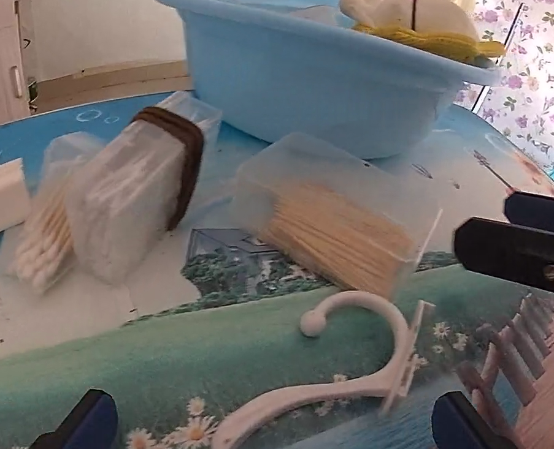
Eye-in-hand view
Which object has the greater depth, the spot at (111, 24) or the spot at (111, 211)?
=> The spot at (111, 24) sits farther back.
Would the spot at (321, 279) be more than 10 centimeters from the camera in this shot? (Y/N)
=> Y.
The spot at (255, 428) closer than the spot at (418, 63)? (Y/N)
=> Y.
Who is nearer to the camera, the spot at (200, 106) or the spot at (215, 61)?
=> The spot at (200, 106).
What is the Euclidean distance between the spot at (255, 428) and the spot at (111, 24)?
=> Close to 165.5 centimeters.
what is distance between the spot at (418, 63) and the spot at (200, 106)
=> I get 10.3 centimeters.
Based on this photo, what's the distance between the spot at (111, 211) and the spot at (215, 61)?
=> approx 13.4 centimeters
